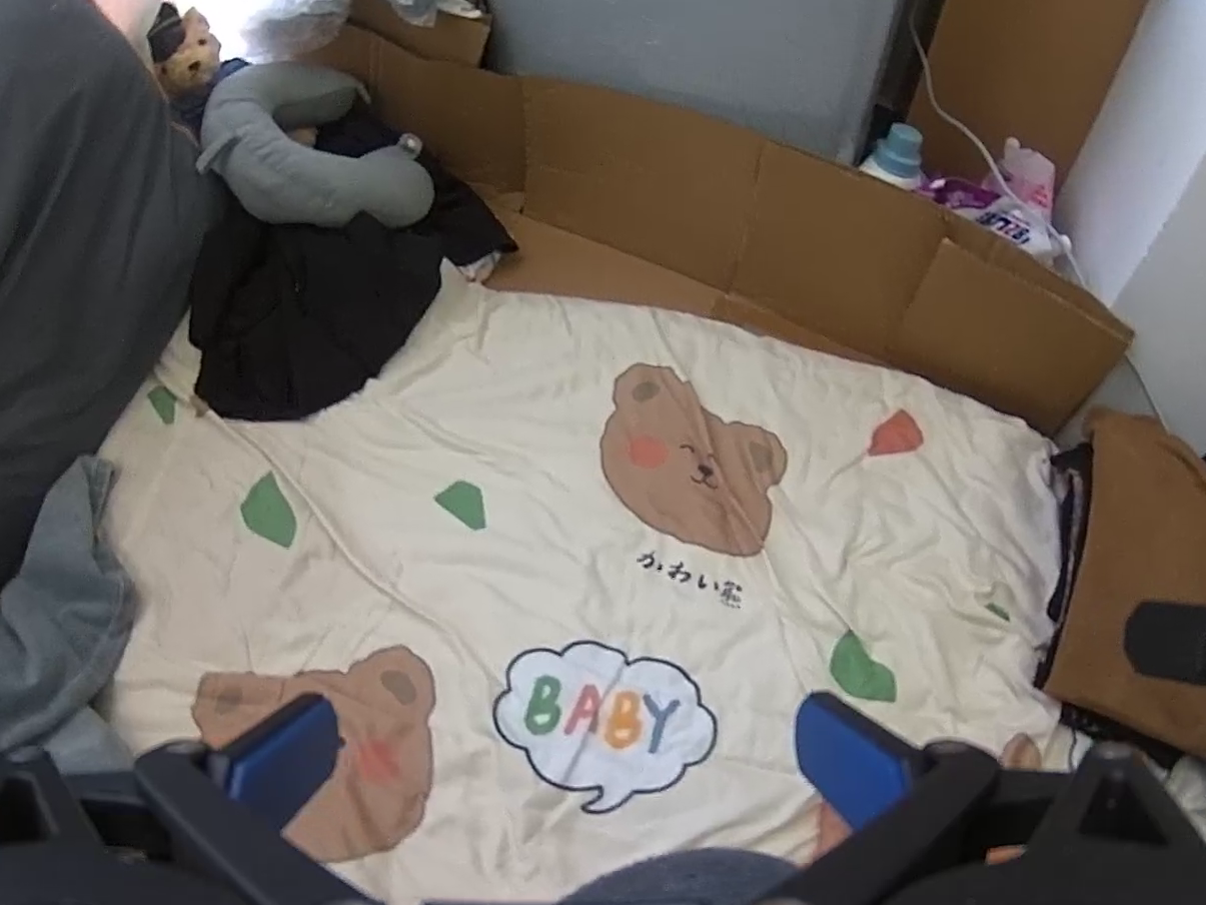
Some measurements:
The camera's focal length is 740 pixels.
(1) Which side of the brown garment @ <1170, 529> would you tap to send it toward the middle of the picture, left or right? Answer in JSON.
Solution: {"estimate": "right"}
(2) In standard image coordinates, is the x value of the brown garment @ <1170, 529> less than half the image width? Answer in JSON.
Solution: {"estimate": "no"}
